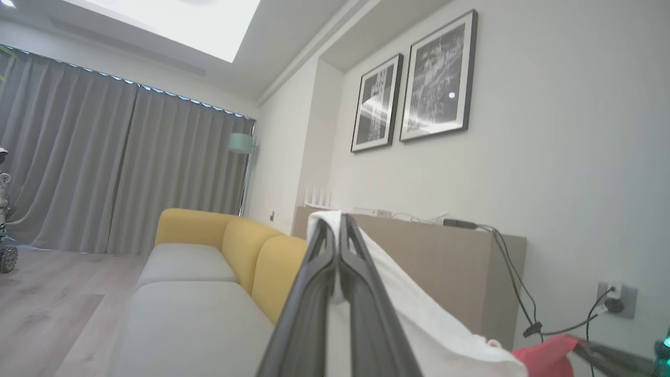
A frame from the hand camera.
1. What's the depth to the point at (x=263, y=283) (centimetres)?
147.5 cm
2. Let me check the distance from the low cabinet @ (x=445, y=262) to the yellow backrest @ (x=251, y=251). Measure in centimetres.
128.2 cm
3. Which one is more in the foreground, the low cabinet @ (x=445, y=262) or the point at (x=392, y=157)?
The low cabinet @ (x=445, y=262)
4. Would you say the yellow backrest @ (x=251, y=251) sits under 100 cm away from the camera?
No
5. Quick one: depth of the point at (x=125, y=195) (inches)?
115.5 in
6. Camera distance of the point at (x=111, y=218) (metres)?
2.867 m
